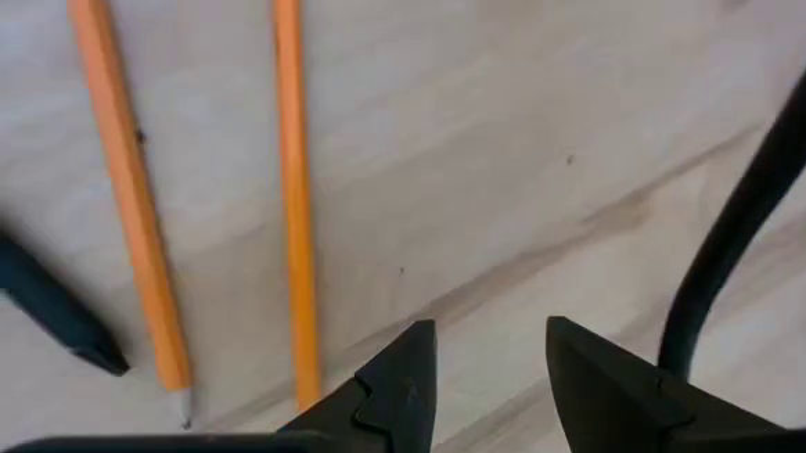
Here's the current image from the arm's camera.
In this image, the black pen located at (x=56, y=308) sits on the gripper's left.
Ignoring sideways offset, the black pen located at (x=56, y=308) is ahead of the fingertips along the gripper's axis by 0.9 centimetres.
